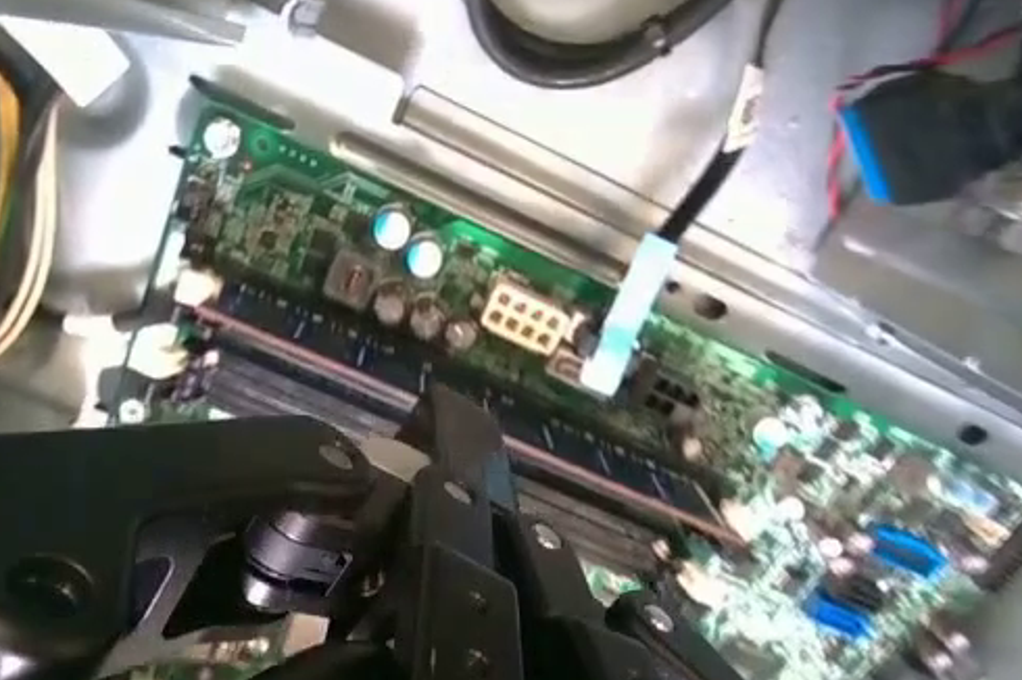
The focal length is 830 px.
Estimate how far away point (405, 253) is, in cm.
18.9
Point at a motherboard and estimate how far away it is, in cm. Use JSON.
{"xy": [833, 547], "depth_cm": 22.0}
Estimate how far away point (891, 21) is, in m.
0.18
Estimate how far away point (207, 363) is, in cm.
20.1
